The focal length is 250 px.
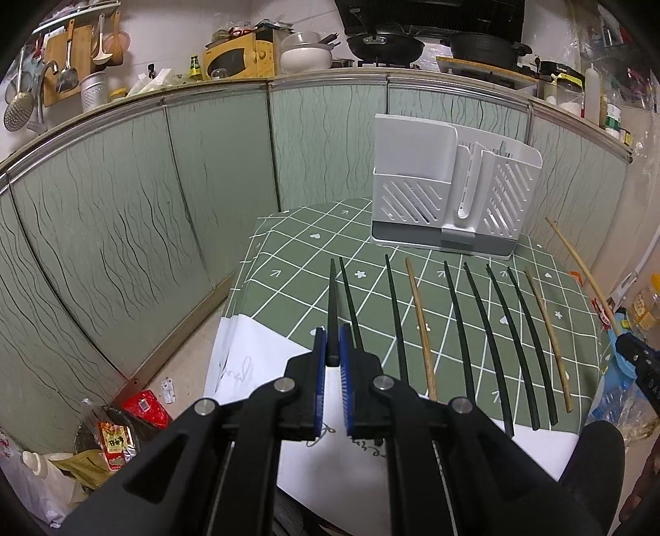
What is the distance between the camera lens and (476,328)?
0.245 metres

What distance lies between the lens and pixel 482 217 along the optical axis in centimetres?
30.9

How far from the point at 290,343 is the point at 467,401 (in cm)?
20.2

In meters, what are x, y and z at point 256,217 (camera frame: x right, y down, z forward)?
(-0.296, -0.232, 0.975)

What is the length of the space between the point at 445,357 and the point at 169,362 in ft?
2.806

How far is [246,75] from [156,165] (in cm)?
76.2

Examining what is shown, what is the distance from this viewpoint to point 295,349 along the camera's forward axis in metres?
0.239

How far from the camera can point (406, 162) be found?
1.009 ft

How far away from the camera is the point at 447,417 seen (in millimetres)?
60

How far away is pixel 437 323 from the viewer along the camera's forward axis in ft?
0.842

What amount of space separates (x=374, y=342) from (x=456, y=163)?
24.4cm

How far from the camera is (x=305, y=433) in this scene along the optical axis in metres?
0.065

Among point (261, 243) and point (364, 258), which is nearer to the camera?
point (364, 258)

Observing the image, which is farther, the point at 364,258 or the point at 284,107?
the point at 284,107

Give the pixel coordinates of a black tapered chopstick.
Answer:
(332,305)

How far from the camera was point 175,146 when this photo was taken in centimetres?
53.6

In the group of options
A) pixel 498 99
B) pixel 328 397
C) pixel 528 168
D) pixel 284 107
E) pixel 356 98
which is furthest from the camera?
pixel 284 107

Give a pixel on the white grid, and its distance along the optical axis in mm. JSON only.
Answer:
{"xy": [297, 264], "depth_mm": 342}

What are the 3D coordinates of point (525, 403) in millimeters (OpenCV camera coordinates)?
(192, 127, 169)
